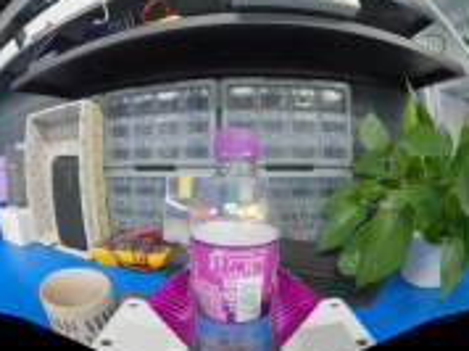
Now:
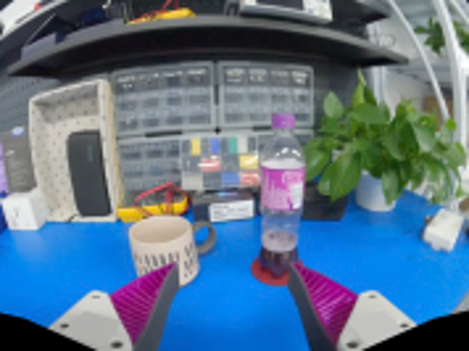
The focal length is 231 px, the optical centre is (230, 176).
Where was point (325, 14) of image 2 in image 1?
[349, 0]
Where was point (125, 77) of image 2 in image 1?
[118, 99]
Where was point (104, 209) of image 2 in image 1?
[81, 244]
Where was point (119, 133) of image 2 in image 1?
[109, 162]
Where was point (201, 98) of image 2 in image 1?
[200, 126]
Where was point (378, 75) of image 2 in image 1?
[430, 98]
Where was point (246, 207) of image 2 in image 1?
hidden
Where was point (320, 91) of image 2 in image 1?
[365, 121]
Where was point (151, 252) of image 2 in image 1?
[50, 312]
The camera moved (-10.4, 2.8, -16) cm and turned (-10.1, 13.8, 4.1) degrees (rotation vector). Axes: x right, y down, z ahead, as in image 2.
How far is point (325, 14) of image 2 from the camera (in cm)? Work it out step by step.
Same point in image 1: (349, 0)
Lens distortion: too large to triangulate
Estimated depth ≈ 38.9 cm
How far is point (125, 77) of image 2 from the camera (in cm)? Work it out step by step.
Same point in image 1: (118, 99)
Lens distortion: too large to triangulate
Estimated depth ≈ 52.1 cm
